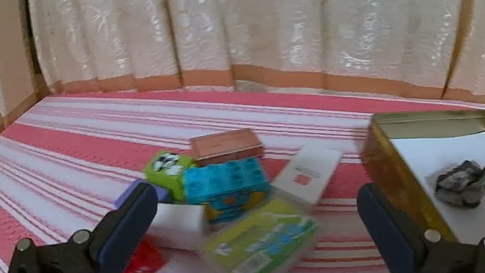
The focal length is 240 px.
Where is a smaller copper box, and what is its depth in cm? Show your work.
Location: (238, 144)
Opposite edges: (192, 153), (259, 140)
Apparent size = √((259 - 192)² + (153 - 140)²) = 68 px
Actual size ≈ 7.3 cm
Depth = focal length · actual size / apparent size = 240 · 7.3 / 68 = 25.8 cm
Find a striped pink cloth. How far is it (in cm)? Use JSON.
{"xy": [52, 166], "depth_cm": 22.7}
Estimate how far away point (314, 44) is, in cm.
36.1
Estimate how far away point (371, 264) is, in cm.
14.2
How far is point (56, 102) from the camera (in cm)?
39.4
